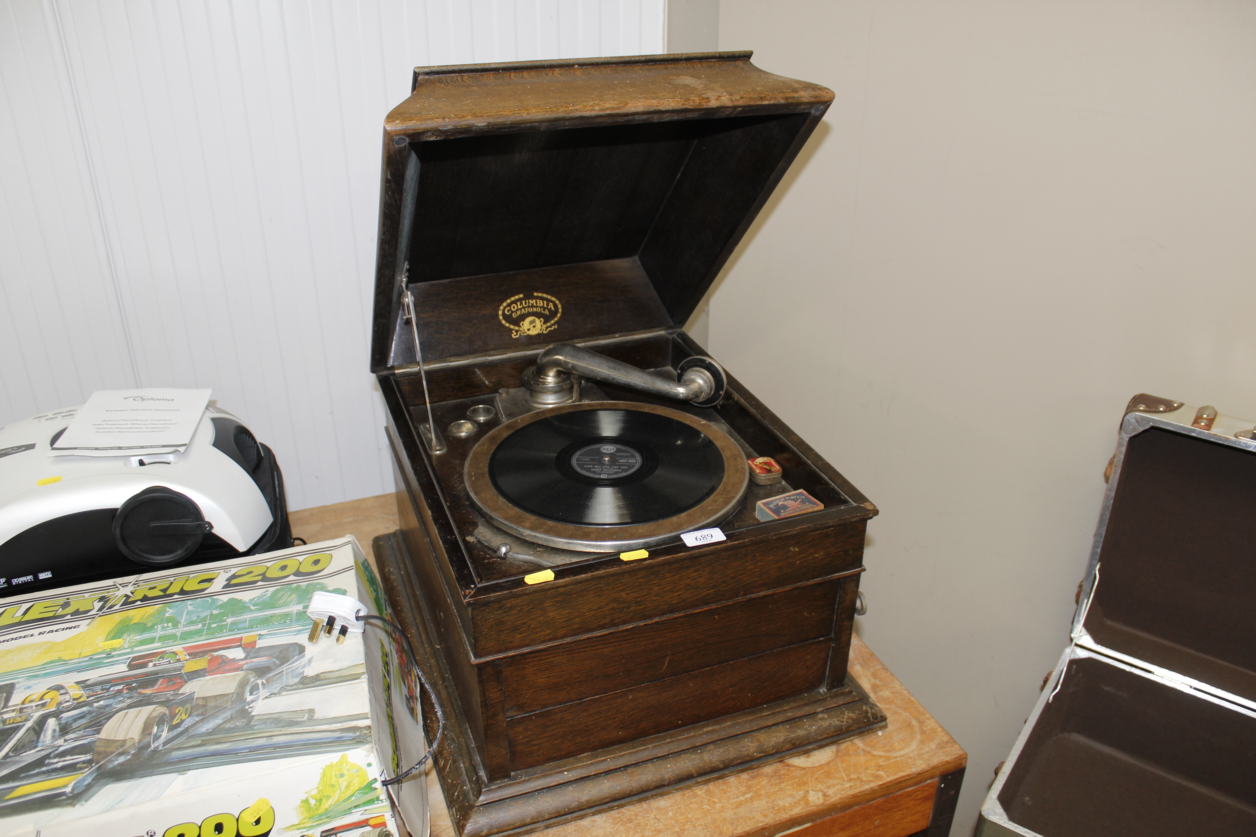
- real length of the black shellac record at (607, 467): 24 cm
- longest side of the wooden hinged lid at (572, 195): 55 cm
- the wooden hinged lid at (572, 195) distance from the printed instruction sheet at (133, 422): 54 cm
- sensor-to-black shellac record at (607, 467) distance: 112 cm
